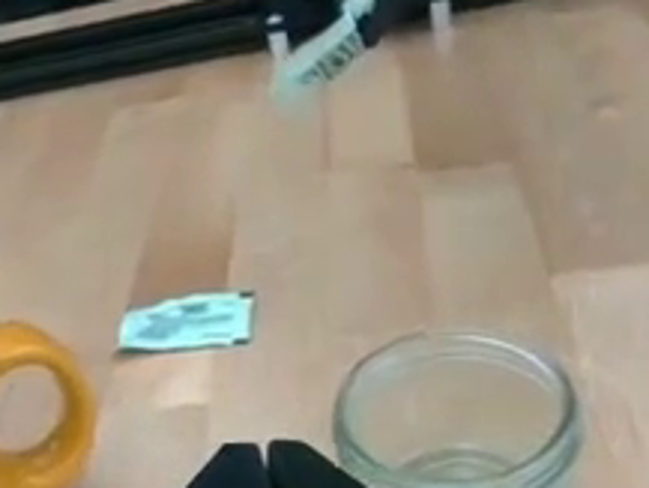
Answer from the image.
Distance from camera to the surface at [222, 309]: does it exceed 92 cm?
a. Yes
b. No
b.
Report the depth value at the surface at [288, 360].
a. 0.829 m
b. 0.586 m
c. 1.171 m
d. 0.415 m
d.
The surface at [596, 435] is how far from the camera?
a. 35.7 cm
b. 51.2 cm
a.
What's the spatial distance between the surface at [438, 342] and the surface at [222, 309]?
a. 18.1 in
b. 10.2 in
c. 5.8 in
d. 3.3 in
c.
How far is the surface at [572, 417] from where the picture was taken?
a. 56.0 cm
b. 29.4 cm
b.
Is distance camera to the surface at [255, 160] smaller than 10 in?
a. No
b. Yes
a.
